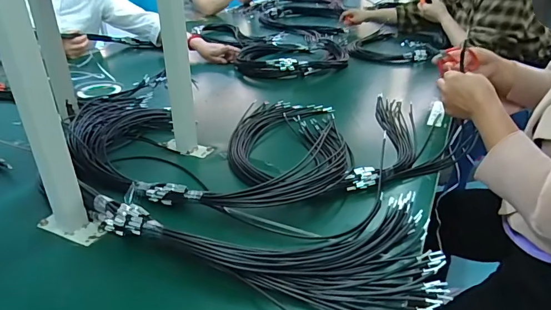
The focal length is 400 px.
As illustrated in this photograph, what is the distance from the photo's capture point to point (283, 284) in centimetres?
45.7

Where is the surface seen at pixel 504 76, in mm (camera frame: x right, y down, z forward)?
(521, -179, 908)

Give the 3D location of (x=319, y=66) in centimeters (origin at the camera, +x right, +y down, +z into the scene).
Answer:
(13.5, -27.2, 123.1)

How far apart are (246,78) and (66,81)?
1.843ft

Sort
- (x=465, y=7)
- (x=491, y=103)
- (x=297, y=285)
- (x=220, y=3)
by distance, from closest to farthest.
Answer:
1. (x=297, y=285)
2. (x=491, y=103)
3. (x=465, y=7)
4. (x=220, y=3)

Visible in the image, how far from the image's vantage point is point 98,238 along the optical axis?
554mm

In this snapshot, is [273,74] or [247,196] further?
[273,74]

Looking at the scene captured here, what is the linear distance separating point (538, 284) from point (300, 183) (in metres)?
0.47

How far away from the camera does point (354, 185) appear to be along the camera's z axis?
2.104ft

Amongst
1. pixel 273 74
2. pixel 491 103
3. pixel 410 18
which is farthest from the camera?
pixel 410 18

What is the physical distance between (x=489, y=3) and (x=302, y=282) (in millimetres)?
1247

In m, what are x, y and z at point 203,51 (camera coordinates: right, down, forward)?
(-0.243, -0.348, 1.346)

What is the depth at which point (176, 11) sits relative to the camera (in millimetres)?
646

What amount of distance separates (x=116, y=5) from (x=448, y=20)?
1.20 m

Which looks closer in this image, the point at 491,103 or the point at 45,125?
the point at 45,125

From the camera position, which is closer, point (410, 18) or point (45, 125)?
point (45, 125)

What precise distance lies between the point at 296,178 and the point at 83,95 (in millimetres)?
739

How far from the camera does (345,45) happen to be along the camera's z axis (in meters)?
1.52

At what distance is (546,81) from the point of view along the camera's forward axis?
877 mm

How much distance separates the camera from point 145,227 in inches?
19.50

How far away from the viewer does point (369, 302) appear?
0.44m

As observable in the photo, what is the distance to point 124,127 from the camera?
0.83 metres

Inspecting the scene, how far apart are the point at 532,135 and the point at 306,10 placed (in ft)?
5.14
